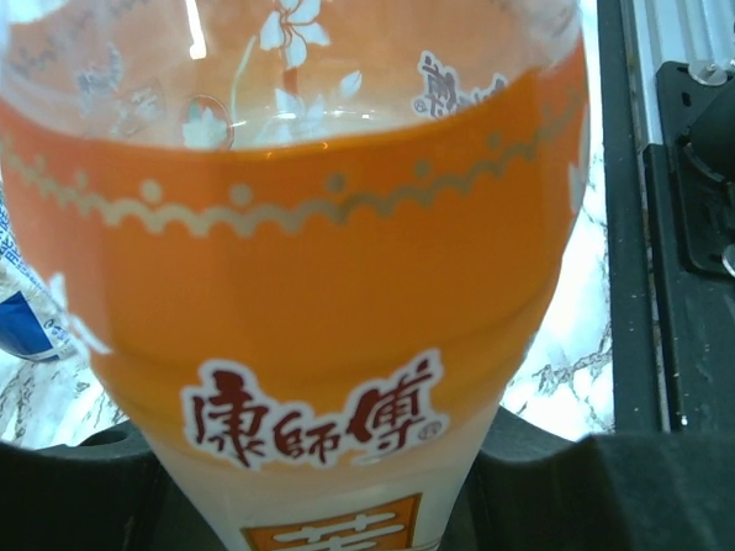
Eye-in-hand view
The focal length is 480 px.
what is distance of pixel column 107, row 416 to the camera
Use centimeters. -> 23.4 cm
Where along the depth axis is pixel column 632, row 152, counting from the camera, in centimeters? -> 36.1 cm
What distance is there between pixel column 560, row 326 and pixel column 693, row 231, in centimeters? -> 12.1 cm
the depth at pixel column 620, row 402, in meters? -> 0.267 m
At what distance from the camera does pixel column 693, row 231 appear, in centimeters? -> 31.5 cm
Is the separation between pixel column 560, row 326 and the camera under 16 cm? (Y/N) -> N
